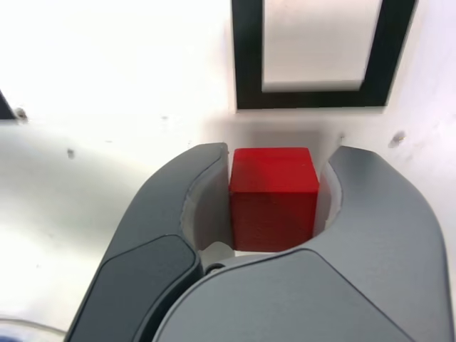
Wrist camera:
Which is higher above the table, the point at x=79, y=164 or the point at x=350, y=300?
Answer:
The point at x=350, y=300.
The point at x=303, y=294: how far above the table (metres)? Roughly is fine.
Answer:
0.15 m.
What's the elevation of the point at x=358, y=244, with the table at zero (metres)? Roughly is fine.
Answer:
0.13 m.
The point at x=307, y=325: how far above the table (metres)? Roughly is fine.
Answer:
0.15 m.
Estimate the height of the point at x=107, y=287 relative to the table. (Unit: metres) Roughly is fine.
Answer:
0.14 m.
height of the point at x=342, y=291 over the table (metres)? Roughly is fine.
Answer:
0.14 m.
